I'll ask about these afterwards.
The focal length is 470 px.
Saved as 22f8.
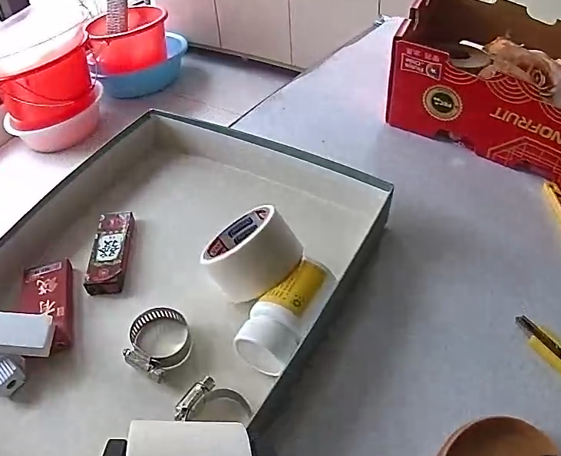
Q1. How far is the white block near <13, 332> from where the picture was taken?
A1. 232 millimetres.

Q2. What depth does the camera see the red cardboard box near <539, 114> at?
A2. 347 millimetres.

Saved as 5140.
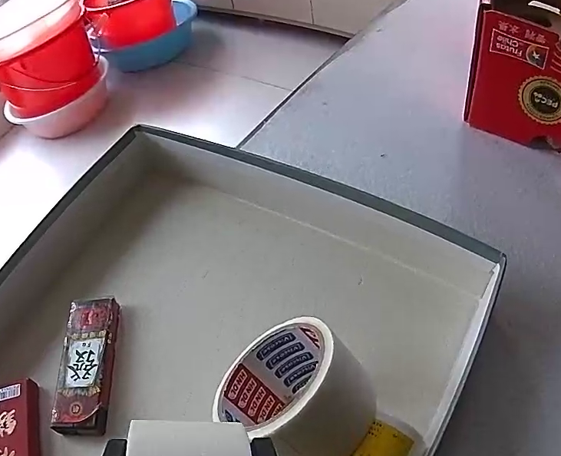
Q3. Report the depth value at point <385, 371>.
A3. 194 millimetres.

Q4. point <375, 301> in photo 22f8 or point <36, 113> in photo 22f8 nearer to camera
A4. Point <375, 301> in photo 22f8.

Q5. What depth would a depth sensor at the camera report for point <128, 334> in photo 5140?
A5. 211 millimetres.

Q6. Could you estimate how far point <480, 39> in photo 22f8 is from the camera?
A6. 535 millimetres.

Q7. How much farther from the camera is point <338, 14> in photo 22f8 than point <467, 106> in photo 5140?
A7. 993 millimetres.

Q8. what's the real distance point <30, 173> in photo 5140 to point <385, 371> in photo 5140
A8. 1219 millimetres.

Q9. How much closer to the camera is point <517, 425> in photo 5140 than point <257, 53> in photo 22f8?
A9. 1369 millimetres.

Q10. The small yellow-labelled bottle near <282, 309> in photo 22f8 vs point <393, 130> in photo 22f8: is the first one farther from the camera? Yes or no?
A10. No.

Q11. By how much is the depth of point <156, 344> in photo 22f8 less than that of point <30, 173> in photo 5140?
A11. 898 millimetres.

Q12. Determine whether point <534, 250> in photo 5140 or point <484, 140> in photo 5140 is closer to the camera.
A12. Point <534, 250> in photo 5140.

